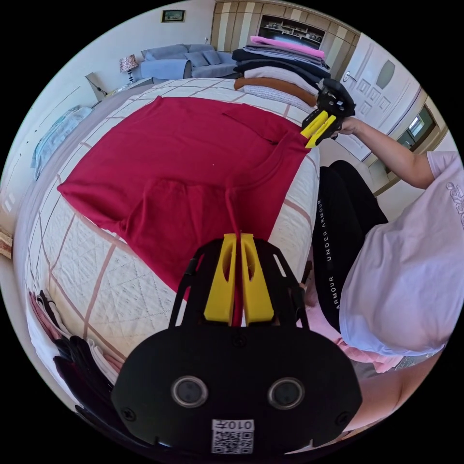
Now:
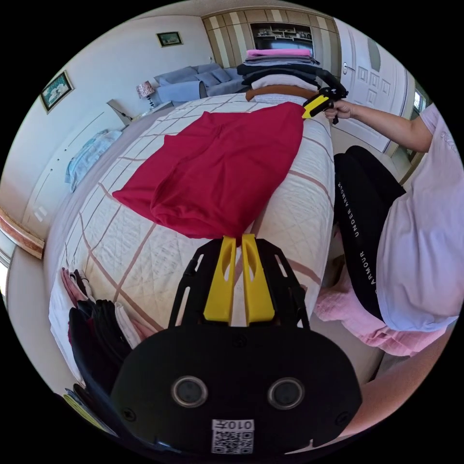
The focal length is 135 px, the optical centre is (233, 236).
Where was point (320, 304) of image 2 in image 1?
hidden
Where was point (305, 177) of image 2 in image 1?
[291, 205]
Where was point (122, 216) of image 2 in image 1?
[76, 231]
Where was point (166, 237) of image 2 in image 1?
[124, 274]
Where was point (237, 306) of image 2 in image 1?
hidden
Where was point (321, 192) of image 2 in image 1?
[305, 224]
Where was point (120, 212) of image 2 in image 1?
[74, 224]
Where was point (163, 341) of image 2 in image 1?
on the gripper
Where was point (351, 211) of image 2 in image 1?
[327, 234]
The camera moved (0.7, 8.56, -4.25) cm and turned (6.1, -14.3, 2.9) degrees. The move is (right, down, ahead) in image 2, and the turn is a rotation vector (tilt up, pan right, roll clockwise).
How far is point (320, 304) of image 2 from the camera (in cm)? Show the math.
Match in image 1: hidden, so can't triangulate
Depth ~ 40.2 cm
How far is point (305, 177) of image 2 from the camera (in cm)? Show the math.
Match in image 1: (291, 205)
Lens distortion: too large to triangulate
Depth ~ 25.3 cm
